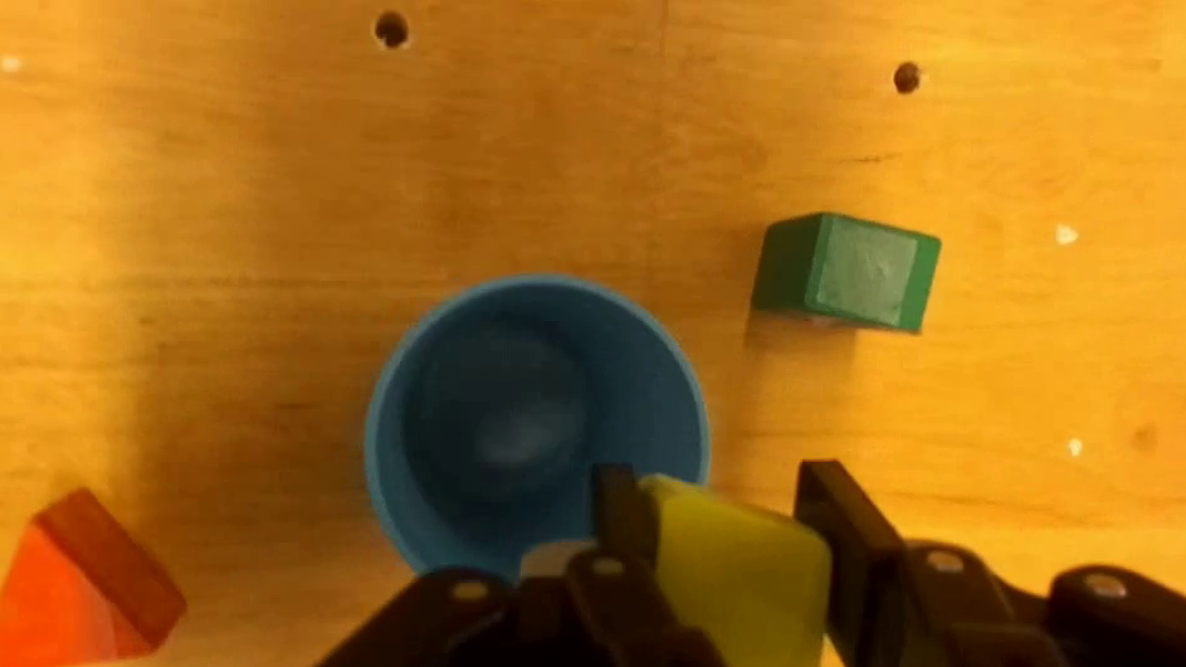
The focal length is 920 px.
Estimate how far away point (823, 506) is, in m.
0.156
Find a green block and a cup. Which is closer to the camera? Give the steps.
Green block: at (848, 267), depth ≈ 27.8 cm
Cup: at (536, 384), depth ≈ 31.2 cm
Depths: 27.8 < 31.2
Closer: green block
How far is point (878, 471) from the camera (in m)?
0.342
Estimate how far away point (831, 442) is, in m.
0.338
